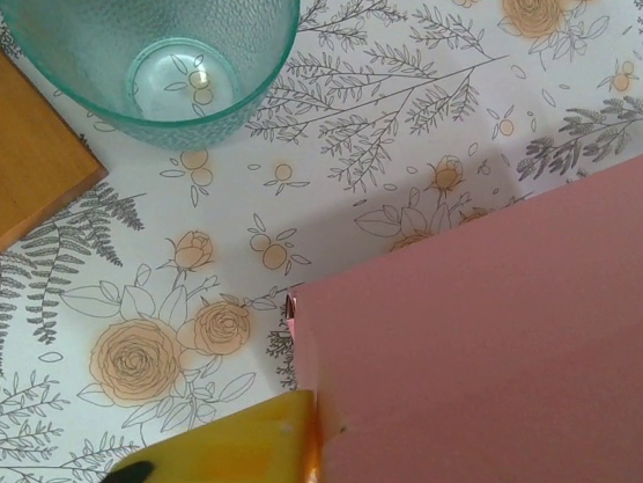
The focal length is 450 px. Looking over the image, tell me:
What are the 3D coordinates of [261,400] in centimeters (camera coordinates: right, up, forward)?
(-3.0, -7.9, 22.6)

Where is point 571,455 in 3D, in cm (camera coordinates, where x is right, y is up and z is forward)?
(3.6, -3.0, 6.2)

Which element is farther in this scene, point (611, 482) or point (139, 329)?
point (139, 329)

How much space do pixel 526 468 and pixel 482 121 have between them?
0.738ft

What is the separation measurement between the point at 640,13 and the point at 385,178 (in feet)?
0.67

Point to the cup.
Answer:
(152, 48)

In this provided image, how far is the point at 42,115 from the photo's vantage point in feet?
0.62

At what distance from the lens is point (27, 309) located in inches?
8.00

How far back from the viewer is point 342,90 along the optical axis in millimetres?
234

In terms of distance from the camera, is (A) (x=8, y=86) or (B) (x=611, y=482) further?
(A) (x=8, y=86)

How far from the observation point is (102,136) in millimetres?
210

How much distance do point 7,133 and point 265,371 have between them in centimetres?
15.2

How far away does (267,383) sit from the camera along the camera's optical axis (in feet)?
0.74

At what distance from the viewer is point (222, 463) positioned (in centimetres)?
7.4

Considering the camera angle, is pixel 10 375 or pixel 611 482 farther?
pixel 10 375

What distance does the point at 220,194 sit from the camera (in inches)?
8.71

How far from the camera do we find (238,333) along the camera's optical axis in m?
0.22

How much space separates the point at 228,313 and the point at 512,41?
0.22 meters
